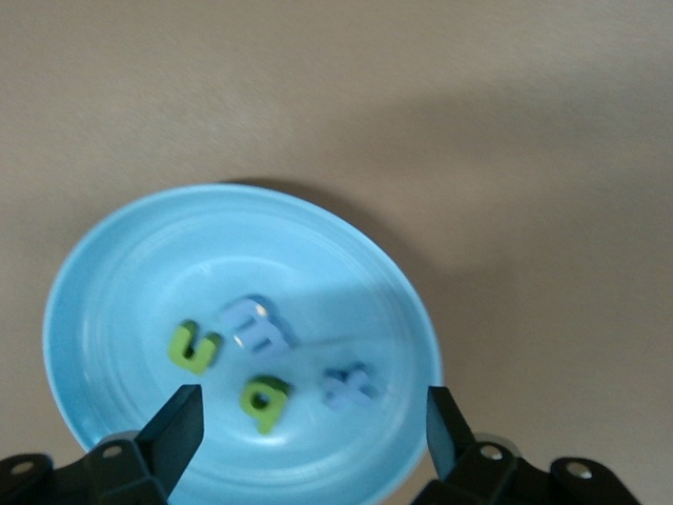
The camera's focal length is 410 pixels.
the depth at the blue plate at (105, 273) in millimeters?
205 mm.

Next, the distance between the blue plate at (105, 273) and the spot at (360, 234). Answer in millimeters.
132 mm.

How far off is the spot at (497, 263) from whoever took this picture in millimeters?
206 mm.

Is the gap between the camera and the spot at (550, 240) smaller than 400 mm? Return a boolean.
True

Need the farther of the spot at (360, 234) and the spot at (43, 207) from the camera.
The spot at (43, 207).

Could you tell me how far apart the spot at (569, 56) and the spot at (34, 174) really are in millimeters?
262 mm.

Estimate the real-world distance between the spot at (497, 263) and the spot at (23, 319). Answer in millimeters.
263 mm.

